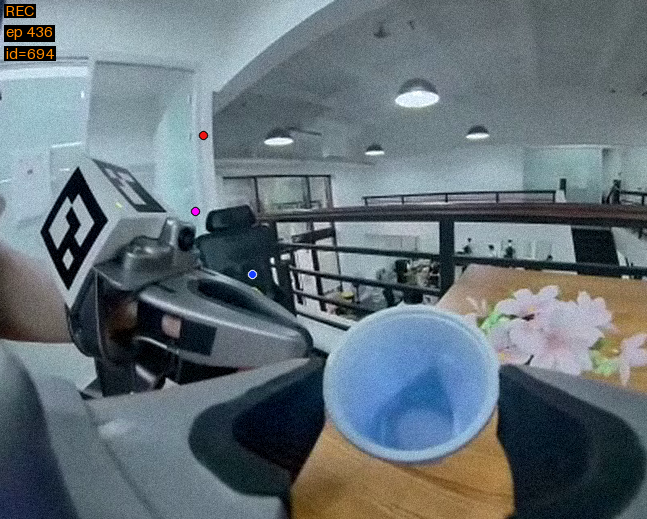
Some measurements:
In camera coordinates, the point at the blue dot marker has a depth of 1.7 m.
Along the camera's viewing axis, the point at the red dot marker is 2.1 m out.
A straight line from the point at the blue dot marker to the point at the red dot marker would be 1.4 m long.
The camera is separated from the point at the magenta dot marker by 2.3 m.
